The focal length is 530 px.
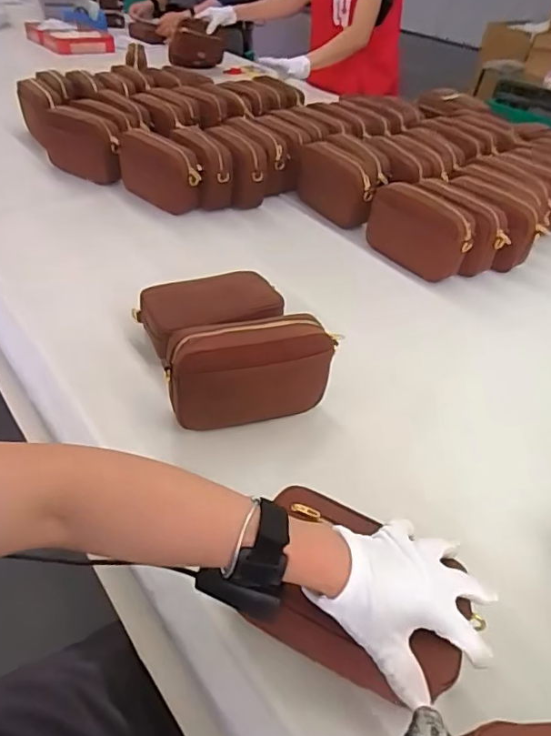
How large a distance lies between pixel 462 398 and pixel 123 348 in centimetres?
49.2

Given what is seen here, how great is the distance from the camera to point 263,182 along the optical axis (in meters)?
1.11

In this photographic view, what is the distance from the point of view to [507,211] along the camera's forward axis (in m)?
0.94

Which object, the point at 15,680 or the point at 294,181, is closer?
the point at 15,680

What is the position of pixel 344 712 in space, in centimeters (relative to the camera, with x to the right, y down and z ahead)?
(5.5, 27.8, 42.4)

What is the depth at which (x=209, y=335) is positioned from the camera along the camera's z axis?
1.889ft

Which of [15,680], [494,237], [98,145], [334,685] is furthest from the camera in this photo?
[98,145]

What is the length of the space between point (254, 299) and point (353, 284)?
22.5 cm

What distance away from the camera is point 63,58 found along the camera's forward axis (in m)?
1.89

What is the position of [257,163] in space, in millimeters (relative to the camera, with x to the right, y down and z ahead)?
(-36, -398, 1028)

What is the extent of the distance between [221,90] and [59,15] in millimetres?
1308

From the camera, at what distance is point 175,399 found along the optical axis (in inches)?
23.57

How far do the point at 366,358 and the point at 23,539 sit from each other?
57.1 centimetres

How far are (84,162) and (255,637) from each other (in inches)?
40.52

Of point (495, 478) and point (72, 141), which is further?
point (72, 141)

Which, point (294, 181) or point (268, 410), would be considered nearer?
point (268, 410)

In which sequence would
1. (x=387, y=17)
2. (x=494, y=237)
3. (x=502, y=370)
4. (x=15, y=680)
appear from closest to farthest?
(x=15, y=680) → (x=502, y=370) → (x=494, y=237) → (x=387, y=17)

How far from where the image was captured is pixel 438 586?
1.388 ft

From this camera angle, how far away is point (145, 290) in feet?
2.42

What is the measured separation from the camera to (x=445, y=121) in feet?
4.23

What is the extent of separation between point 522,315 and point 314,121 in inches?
25.30

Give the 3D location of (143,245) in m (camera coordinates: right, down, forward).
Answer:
(-0.231, -0.213, 0.910)

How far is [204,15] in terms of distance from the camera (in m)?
1.74
